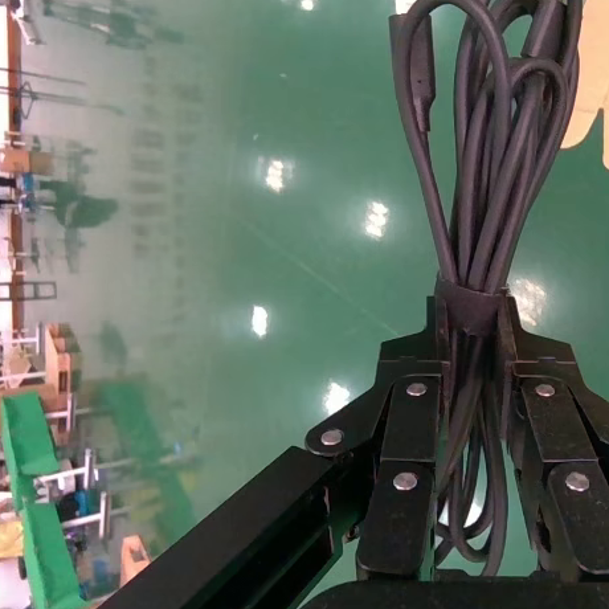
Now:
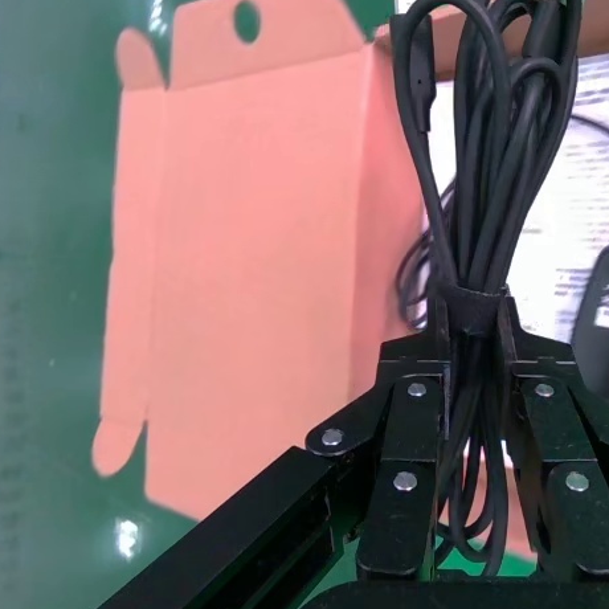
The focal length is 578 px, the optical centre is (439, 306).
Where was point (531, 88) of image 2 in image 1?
moved
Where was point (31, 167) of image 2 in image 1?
out of view
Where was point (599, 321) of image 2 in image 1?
out of view
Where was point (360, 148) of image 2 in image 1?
out of view
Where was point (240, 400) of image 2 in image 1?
out of view
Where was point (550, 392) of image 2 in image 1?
on the gripper
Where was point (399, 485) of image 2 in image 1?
on the gripper
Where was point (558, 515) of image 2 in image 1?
on the gripper
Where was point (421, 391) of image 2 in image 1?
on the gripper
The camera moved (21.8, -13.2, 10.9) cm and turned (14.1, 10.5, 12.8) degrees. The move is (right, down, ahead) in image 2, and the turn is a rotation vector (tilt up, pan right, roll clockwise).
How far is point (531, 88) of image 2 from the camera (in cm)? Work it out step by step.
Same point in image 1: it moved, so can't triangulate
Estimated depth: about 13.6 cm
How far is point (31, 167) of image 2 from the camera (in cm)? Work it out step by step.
Same point in image 1: out of view, so can't triangulate
Estimated depth: about 55.8 cm
